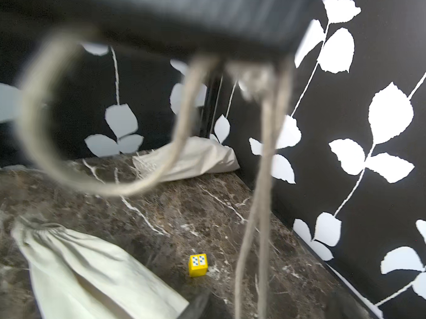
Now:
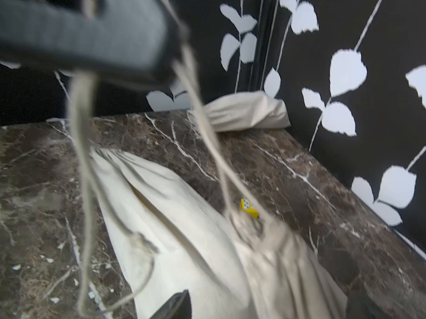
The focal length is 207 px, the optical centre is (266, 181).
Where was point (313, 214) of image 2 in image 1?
[259, 260]
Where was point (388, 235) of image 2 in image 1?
[322, 272]
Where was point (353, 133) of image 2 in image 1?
[293, 182]
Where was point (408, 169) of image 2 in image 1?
[335, 216]
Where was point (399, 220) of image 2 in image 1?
[331, 256]
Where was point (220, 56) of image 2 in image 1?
[169, 102]
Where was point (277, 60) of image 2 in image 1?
[226, 108]
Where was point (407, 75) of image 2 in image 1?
[330, 143]
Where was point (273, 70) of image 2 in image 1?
[223, 116]
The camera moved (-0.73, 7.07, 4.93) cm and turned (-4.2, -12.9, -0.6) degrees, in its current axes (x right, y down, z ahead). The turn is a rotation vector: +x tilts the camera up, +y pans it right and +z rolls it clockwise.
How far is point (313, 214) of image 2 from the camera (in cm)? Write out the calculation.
Same point in image 1: (259, 260)
Lens distortion: small, but non-square pixels can throw off triangulation
Depth ≈ 43.5 cm
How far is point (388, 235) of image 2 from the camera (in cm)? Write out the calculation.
Same point in image 1: (322, 272)
Lens distortion: small, but non-square pixels can throw off triangulation
Depth ≈ 44.4 cm
